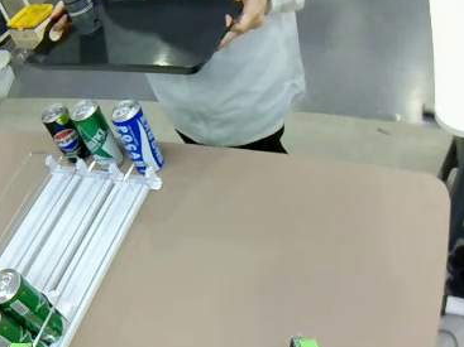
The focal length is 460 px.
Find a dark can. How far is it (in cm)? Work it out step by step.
Pixel: (56, 119)
Opposite edges: (50, 106), (75, 158)
Apparent size = √((75 − 50)² + (158 − 106)²) = 58 px
Real size ≈ 10.8 cm
Depth = focal length × real size ÷ apparent size = 460 × 10.8 ÷ 58 = 85.7 cm
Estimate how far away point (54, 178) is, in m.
0.853
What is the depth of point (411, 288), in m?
0.538
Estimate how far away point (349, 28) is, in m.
2.451
